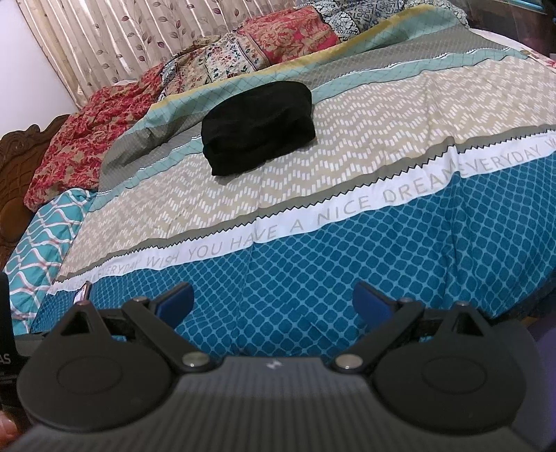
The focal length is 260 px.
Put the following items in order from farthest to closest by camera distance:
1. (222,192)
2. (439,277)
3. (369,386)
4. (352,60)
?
(352,60) → (222,192) → (439,277) → (369,386)

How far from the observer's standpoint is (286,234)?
0.926ft

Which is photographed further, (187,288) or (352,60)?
(352,60)

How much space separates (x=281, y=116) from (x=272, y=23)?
0.554 m

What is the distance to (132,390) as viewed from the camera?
0.130 feet

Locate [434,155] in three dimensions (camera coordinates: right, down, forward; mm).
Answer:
(178, -72, 234)

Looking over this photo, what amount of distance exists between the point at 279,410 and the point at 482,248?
8.25 inches

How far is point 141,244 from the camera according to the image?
1.346ft

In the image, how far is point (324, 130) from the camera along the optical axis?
0.403m

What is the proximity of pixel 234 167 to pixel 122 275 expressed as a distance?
0.270 meters

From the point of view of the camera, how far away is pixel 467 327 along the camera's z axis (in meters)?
0.066

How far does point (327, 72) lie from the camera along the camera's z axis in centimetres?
55.7

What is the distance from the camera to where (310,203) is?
302mm

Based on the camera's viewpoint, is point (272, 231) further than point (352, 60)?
No

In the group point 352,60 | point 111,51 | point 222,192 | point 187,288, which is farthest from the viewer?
point 111,51

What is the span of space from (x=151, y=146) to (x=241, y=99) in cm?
51.1

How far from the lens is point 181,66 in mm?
883

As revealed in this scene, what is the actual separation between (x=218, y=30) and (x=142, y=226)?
1.231 metres

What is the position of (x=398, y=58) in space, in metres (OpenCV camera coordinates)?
(0.312, -0.401, 0.482)

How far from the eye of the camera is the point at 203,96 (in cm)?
69.0

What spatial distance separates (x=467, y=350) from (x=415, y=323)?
1.03 inches

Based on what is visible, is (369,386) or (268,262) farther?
(268,262)

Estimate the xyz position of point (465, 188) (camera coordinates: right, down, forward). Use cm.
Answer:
(18.7, -3.2, 19.5)
